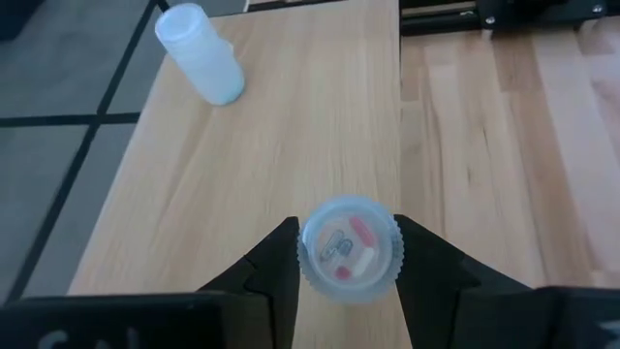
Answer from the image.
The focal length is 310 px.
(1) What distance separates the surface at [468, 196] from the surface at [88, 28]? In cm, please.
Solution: 275cm
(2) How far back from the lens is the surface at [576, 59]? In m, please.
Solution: 0.35m
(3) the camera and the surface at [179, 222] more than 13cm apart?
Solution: yes
